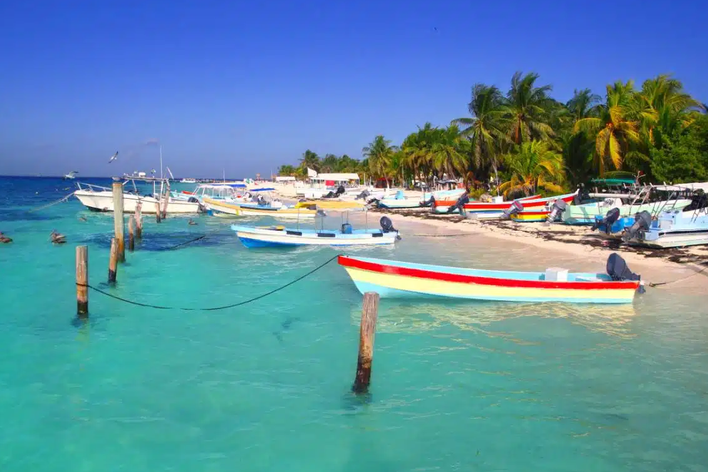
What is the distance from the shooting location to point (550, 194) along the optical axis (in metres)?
34.8

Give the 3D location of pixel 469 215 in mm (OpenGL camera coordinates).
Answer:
(7640, 1324, -34594)

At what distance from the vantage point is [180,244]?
1082 inches

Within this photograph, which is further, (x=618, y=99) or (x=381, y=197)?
(x=381, y=197)

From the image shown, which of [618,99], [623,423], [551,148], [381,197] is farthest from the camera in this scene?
[381,197]

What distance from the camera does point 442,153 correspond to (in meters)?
47.5

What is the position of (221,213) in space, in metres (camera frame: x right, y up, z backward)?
(-11.44, 1.94, -44.99)

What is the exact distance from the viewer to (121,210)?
2109 cm

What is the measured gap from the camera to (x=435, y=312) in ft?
44.3

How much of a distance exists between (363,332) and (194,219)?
36.6 m

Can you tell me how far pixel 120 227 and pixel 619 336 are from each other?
17380 mm

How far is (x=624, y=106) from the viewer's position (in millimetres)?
29816

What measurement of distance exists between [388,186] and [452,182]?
60.9ft

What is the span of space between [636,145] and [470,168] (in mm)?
19559

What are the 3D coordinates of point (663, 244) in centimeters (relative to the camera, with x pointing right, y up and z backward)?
(1153, -33, -1957)

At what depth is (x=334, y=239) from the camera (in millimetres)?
23260

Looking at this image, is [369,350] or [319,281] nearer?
[369,350]

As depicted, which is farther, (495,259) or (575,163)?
(575,163)

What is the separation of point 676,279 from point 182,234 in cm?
2596

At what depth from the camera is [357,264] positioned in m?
13.1

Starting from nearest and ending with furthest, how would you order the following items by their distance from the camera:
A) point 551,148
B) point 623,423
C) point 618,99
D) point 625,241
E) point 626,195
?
point 623,423 → point 625,241 → point 626,195 → point 618,99 → point 551,148

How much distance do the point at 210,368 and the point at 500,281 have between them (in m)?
7.33

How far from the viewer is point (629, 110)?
29.2m
